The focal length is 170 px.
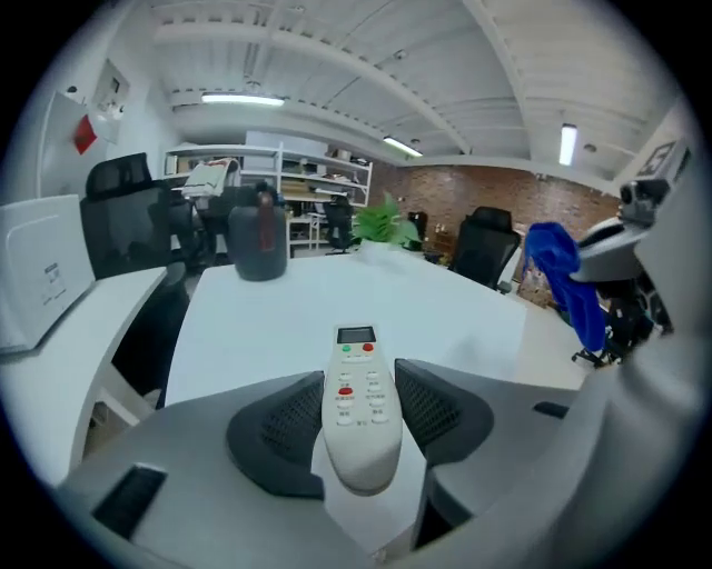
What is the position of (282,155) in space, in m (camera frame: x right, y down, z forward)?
(-1.273, -2.104, 2.259)

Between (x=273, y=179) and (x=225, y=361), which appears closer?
(x=225, y=361)

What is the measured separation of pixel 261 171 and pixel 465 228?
9.813 feet

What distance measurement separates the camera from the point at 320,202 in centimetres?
290.7

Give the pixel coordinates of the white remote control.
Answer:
[357, 395]

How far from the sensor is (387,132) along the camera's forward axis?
315.3 cm

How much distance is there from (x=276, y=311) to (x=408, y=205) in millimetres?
5198

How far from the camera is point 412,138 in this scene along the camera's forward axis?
3198 mm

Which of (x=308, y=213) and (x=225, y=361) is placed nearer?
(x=225, y=361)

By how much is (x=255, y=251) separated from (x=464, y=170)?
4832mm

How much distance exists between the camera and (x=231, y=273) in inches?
14.91

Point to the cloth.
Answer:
(565, 279)

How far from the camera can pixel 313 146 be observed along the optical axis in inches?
138.15

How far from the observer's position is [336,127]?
286.4 centimetres

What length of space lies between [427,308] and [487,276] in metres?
1.201

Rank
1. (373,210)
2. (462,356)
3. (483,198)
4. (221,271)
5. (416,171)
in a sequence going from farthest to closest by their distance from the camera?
(416,171), (483,198), (373,210), (221,271), (462,356)

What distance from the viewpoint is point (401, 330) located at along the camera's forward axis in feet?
0.890

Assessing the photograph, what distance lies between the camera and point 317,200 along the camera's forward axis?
9.606ft

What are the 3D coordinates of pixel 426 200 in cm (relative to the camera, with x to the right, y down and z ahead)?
(188.1, -222.8, 418.7)
